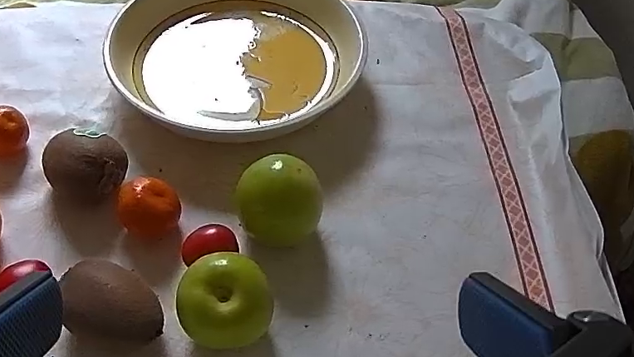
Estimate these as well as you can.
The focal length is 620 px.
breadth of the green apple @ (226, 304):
5.2 cm.
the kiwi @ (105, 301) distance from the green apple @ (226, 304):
6.7 cm.
